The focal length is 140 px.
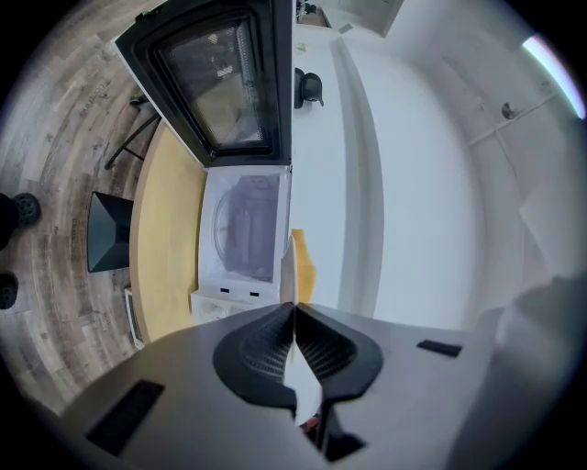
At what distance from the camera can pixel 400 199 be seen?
696 mm

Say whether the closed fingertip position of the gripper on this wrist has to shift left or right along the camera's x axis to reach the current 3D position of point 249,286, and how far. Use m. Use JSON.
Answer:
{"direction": "left", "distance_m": 0.115}

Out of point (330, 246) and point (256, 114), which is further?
point (330, 246)

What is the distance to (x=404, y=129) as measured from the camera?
735 millimetres

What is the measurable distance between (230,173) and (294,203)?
500 millimetres

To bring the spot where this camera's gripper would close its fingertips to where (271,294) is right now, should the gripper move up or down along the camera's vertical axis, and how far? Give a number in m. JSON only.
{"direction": "down", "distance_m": 0.094}

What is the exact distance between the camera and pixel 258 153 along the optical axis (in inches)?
11.39

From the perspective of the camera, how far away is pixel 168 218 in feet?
0.78

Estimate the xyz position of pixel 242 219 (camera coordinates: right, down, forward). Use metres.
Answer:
(-0.174, -0.052, 0.463)

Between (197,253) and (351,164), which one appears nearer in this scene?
(197,253)

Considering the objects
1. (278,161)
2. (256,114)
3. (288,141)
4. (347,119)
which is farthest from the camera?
(347,119)

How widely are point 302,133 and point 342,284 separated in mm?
1048

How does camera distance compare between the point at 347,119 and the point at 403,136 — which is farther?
the point at 347,119

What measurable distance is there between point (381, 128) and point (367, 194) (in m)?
0.49

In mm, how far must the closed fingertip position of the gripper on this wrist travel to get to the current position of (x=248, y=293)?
261

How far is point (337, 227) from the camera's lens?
0.83m

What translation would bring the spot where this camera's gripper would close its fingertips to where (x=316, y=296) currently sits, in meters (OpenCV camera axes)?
(0.140, 0.330, 0.695)

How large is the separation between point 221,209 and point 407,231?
0.95 m

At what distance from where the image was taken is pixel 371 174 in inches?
31.67

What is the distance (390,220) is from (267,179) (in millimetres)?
685

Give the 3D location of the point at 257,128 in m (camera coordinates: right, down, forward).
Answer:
(-0.070, -0.209, 0.229)

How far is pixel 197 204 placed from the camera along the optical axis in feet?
1.08

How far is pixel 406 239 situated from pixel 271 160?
0.85 m

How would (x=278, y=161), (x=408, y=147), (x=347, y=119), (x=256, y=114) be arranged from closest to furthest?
(x=256, y=114)
(x=278, y=161)
(x=408, y=147)
(x=347, y=119)

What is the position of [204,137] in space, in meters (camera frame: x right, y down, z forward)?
(-0.196, -0.219, 0.241)

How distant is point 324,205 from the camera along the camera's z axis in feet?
2.71

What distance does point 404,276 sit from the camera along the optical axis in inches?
26.77
